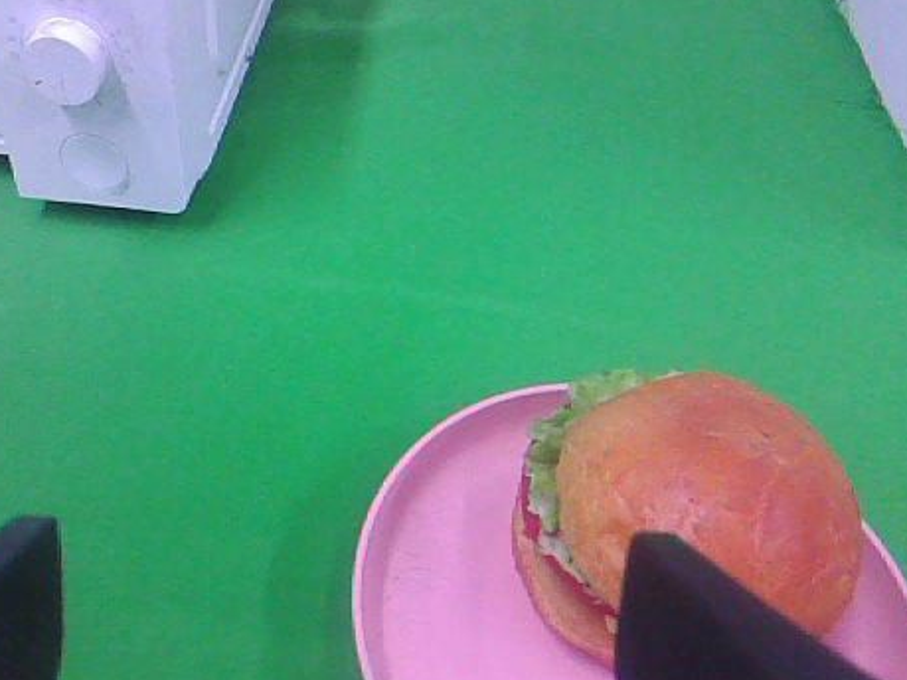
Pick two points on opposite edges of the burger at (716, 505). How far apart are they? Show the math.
True span: about 11.2 cm
Edge pixels: (515, 530), (854, 489)
Span in the image = sqrt((854 - 515)^2 + (530 - 489)^2) = 341 px
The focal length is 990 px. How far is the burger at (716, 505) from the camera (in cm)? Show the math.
Distance from the camera = focal length * true span / span in the image = 990 * 11.2 / 341 = 32.5 cm
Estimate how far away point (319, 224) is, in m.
0.55
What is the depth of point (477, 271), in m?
0.53
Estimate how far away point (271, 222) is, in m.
0.55
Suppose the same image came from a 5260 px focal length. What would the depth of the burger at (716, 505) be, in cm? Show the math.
Distance from the camera = focal length * true span / span in the image = 5260 * 11.2 / 341 = 172.8 cm
